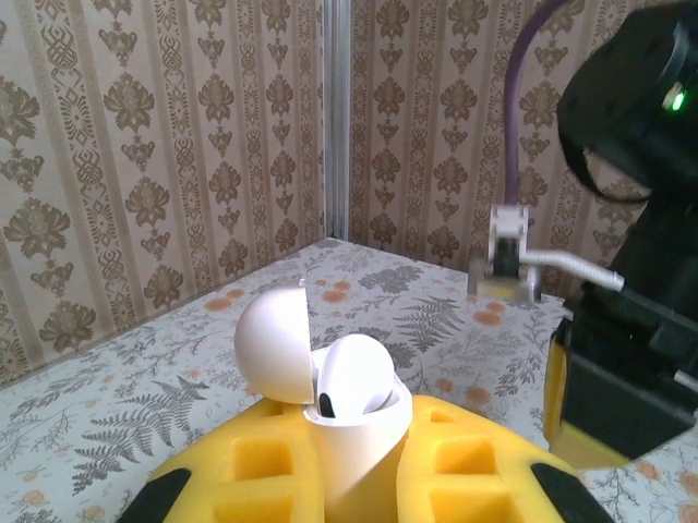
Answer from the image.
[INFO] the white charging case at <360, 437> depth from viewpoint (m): 0.072
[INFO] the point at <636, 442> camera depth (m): 0.200
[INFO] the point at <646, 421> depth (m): 0.197
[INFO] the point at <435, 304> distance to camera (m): 0.670
